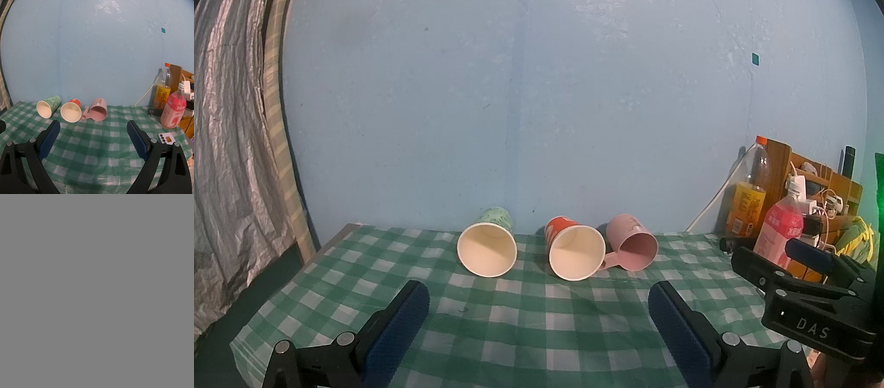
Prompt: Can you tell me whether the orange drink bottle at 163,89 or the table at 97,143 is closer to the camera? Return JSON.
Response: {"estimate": "table"}

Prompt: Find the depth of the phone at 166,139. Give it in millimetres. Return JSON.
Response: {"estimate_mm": 251}

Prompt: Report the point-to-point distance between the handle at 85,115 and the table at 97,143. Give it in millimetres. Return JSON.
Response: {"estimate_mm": 143}

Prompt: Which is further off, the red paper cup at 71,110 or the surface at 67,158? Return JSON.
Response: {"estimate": "red paper cup at 71,110"}

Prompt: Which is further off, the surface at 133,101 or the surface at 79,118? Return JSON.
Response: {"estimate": "surface at 133,101"}

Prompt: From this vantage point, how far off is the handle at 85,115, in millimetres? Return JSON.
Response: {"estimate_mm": 383}

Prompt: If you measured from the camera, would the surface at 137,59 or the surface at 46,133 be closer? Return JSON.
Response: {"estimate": "surface at 46,133"}

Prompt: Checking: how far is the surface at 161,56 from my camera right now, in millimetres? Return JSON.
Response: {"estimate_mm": 385}

